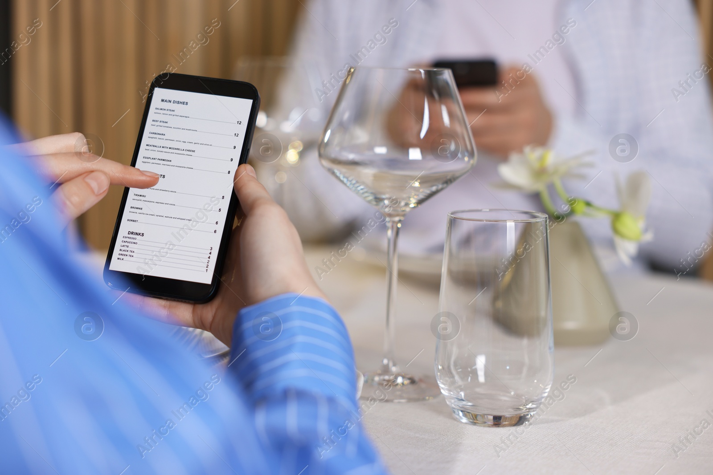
Question: If you measured from the camera, would the tall tumbler glass seen at (x=495, y=316) or the drinking glass seen at (x=398, y=169) be closer? Tell me briefly.
Answer: The tall tumbler glass, it seems.

Question: Now find how far the spot at pixel (x=604, y=326) is from the black smartphone seen at (x=185, y=188). In m, please. Tell me briefly.
Answer: About 0.335 m apart.

Question: Please tell me the depth of the spot at pixel (x=623, y=225) as seen from the camera. In m, please. Tell me briefly.
Answer: 0.764 m, roughly.

Question: How far is the dark phone in background from where the picture was taken (m)? Answer in a sentence.
Answer: The depth is 0.947 m.

Question: How far does the black smartphone seen at (x=185, y=188) lie from the point of view of this shot (m)? Answer in a sentence.
Answer: I'd estimate 0.643 m.

Question: Find the depth of the spot at pixel (x=604, y=326). In m, please. Answer in a sentence.
Answer: I'd estimate 0.743 m.

